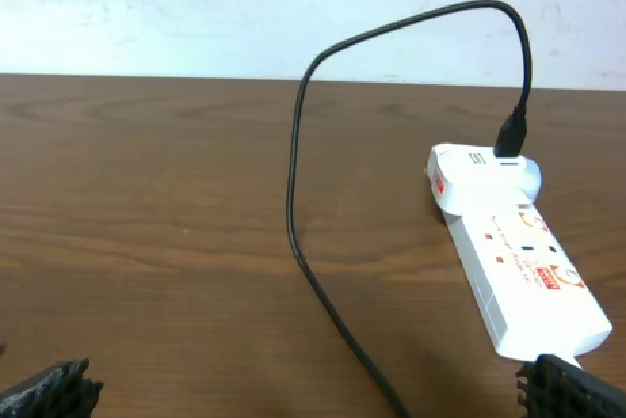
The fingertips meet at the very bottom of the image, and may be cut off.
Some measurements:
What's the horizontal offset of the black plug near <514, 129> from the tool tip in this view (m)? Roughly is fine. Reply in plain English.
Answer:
The left-right offset of the black plug near <514, 129> with respect to the end effector is 0.14 m right.
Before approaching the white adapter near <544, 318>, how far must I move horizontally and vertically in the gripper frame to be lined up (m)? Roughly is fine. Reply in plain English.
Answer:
The alignment correction needed for the white adapter near <544, 318> in the gripper frame is 0.13 m right and 0.06 m down.
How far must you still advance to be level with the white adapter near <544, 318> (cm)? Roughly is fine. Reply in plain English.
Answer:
The remaining forward travel before the fingers are even with the white adapter near <544, 318> is 13 cm.
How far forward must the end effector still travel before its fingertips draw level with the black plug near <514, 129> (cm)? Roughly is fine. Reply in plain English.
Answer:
The fingertips would draw level with the black plug near <514, 129> after a forward move of 23 cm.
